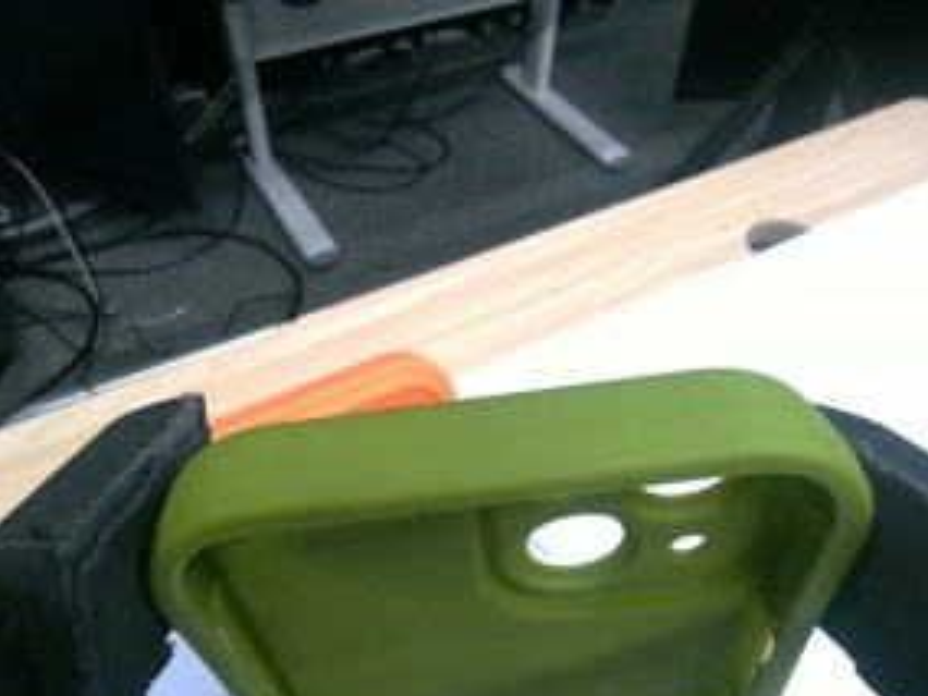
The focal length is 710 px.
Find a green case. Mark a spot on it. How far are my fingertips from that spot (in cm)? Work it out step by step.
Where the fingertips would meet: at (489, 432), depth ≈ 11.2 cm
Green case: at (426, 658), depth ≈ 9.6 cm
Ahead = object depth - fingertip depth = 9.6 - 11.2 = -1.6 cm
Right of the fingertips ≈ -1.0 cm
Down from the fingertips ≈ 3.0 cm
Distance = sqrt(ahead^2 + right^2 + down^2) = sqrt((-1.6)^2 + (-1.0)^2 + 3.0^2) = 3.5 cm
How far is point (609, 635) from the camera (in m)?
0.094
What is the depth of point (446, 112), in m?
1.796
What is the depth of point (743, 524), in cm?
8.4
